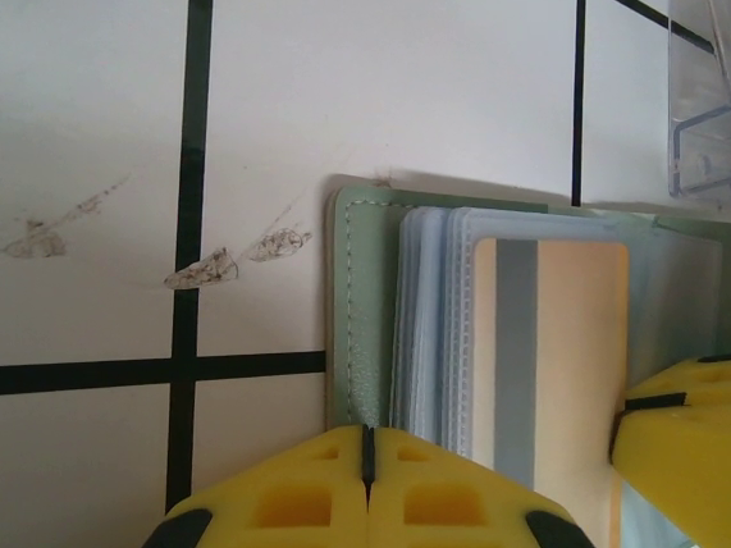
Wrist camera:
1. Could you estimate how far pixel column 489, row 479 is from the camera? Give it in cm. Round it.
It's about 7 cm away.
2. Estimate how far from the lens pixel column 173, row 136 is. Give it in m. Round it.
Pixel column 173, row 136 sits about 0.08 m away.
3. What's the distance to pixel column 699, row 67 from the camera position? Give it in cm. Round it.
Approximately 17 cm.
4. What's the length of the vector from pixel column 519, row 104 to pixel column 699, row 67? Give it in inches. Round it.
About 4 in, straight-line.
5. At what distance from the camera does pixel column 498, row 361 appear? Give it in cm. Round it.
Its depth is about 10 cm.
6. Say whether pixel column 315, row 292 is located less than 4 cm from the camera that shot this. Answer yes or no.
No.
